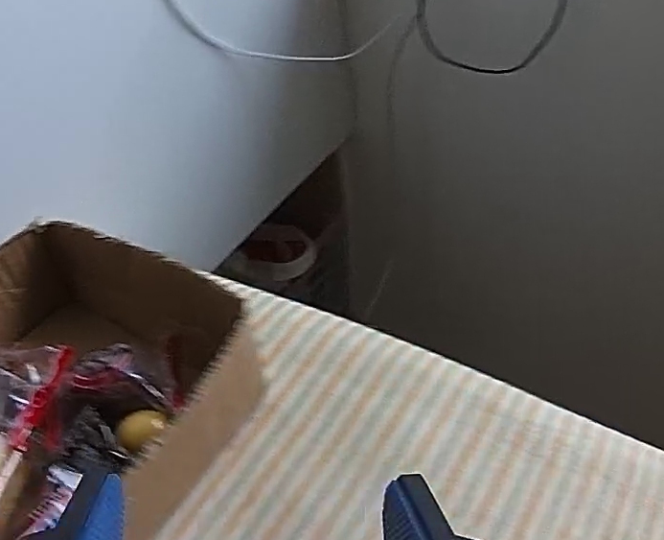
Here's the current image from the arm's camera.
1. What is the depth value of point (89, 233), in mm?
299 mm
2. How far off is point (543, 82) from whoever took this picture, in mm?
550 mm
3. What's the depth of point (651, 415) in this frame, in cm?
70.0 cm
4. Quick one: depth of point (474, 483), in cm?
24.5 cm
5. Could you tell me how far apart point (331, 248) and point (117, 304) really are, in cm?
52.0 cm
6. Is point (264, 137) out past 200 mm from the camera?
Yes
